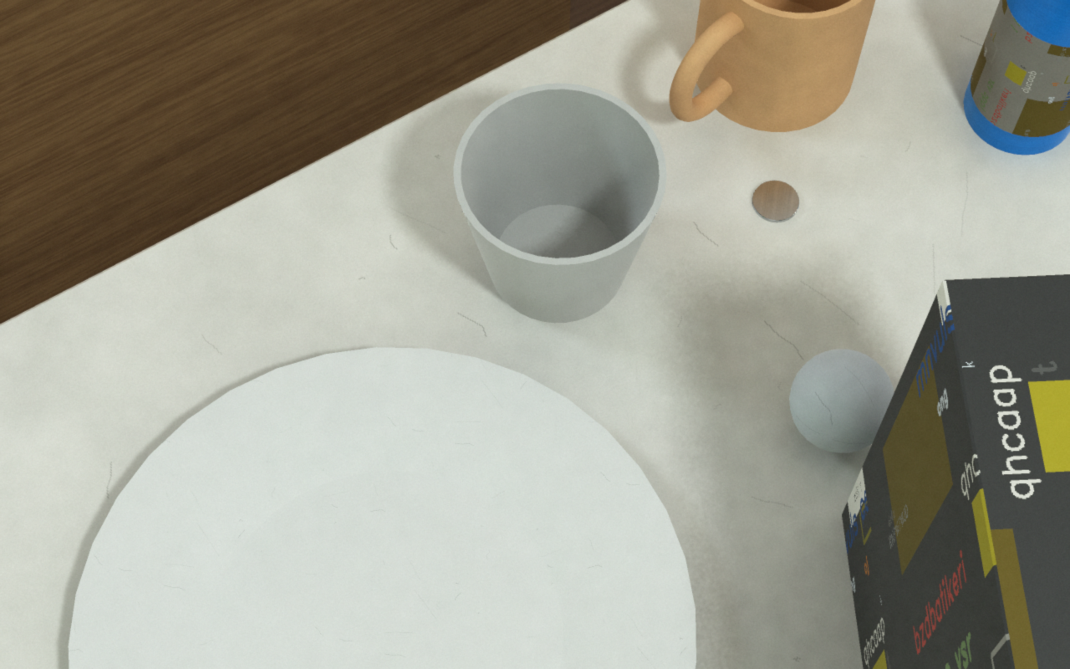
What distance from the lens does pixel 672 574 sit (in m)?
0.71

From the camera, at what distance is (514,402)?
2.457 feet

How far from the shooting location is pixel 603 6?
190.8 centimetres

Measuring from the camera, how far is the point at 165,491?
73.1cm

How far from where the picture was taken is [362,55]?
55.38 inches

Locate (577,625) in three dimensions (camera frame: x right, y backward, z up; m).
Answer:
(0.017, -0.713, -0.115)

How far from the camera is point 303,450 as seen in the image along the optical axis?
0.74m

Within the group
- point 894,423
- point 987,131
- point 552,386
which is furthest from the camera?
point 987,131

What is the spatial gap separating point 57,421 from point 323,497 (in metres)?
0.12

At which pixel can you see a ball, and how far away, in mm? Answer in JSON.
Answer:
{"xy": [840, 400], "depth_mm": 720}

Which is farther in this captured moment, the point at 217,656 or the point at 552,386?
the point at 552,386

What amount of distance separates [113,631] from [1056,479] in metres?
0.37

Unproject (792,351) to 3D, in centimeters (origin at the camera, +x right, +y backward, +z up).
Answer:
(11.1, -77.5, -0.7)

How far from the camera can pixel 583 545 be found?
725 mm

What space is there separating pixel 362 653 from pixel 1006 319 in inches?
11.61

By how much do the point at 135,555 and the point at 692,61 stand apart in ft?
1.01

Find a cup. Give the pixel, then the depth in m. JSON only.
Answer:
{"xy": [559, 196], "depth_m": 0.799}

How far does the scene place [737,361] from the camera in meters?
0.77
